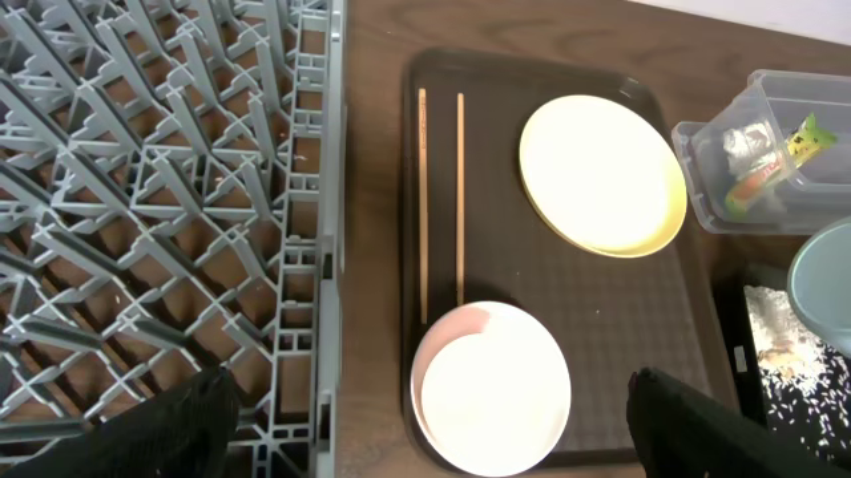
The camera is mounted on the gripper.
Prompt: how far to the white bowl located at [488, 373] from the fingertips
Response: 10.7 in

